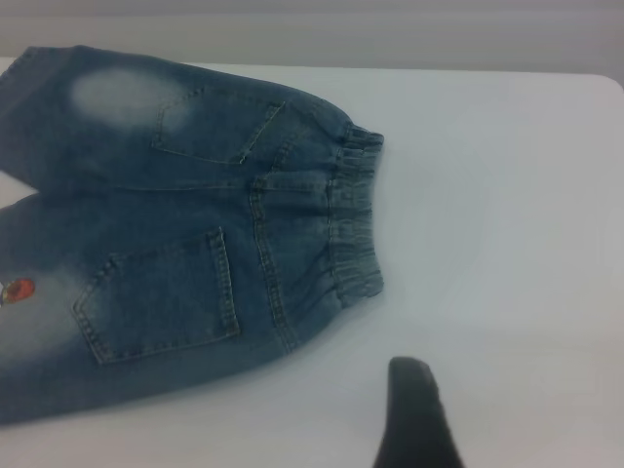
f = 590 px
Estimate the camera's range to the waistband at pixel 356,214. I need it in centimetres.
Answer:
Looks like 55.4 cm.
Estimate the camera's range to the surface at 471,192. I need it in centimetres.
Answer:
Looks like 59.4 cm.
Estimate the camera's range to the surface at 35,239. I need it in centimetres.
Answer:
Looks like 55.3 cm.
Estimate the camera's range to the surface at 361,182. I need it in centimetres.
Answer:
Looks like 58.1 cm.
